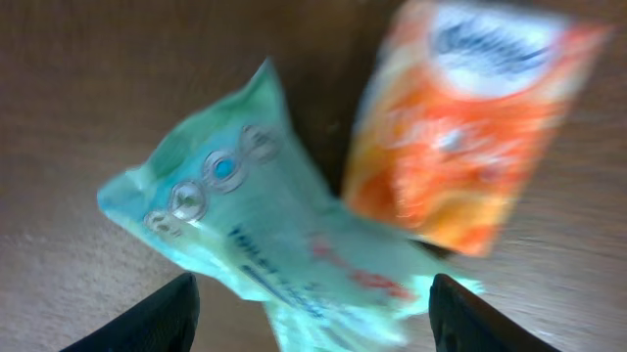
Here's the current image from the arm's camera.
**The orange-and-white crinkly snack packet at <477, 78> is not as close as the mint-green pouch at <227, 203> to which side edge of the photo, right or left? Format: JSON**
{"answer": "left"}

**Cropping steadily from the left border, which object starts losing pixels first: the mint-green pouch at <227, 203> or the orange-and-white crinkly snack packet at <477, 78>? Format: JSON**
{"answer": "the mint-green pouch"}

